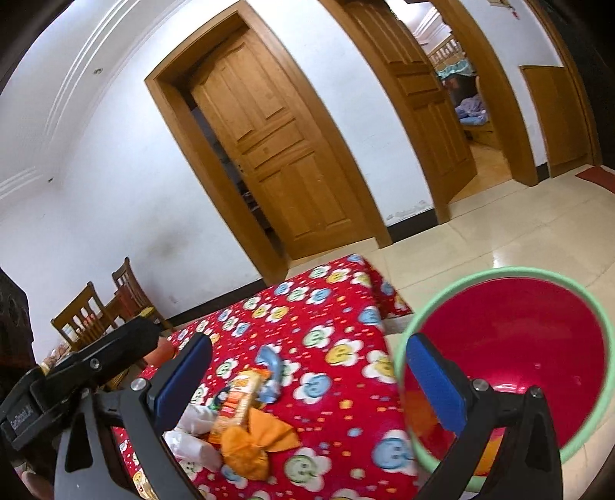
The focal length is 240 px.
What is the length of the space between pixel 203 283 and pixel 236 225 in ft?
2.232

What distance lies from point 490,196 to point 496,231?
0.525 metres

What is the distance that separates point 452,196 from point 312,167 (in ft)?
3.742

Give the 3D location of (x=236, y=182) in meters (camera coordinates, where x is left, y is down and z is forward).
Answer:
(0.627, -0.746, 1.909)

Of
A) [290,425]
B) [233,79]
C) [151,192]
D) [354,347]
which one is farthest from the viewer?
[151,192]

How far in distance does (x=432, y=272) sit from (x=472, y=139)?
2.850 m

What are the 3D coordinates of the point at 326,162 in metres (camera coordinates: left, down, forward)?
(-0.123, -0.720, 1.503)

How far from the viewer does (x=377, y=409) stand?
0.159m

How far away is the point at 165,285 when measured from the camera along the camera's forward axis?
200.8cm

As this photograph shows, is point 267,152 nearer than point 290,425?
No

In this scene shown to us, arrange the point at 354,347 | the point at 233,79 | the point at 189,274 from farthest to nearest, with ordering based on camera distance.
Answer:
the point at 189,274, the point at 233,79, the point at 354,347

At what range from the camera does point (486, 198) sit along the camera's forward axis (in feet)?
4.279

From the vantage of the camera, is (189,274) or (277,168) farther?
(189,274)

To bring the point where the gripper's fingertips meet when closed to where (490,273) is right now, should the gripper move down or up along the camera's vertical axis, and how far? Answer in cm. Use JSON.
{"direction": "up", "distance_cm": 2.9}

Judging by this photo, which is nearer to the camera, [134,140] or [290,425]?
[290,425]

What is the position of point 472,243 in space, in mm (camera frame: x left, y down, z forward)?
(-898, -134, 1062)

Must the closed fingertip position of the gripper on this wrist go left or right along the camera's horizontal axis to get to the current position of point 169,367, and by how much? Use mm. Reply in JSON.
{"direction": "left", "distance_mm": 56}

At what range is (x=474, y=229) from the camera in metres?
1.137

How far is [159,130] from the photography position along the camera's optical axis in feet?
4.154

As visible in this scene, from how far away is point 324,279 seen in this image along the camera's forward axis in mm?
389

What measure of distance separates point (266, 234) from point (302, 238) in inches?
14.32

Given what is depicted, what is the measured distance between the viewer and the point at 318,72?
1.014 m

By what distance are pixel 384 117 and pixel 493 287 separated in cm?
127.0

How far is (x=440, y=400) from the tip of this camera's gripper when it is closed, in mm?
79

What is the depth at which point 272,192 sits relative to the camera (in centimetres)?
180.8

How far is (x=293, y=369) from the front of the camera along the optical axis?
9.72 inches

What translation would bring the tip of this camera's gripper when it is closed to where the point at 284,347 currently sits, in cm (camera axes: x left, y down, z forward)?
(3.1, 6.6, 16.0)
